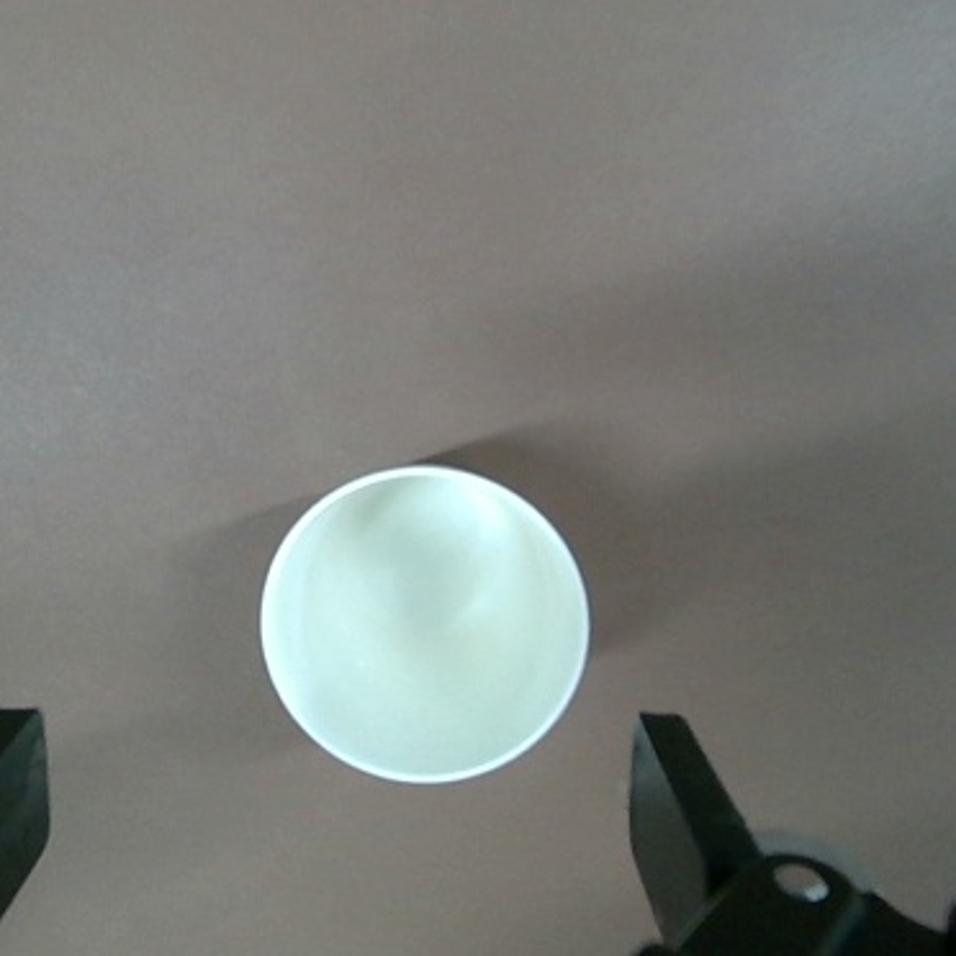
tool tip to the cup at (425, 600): 15 cm
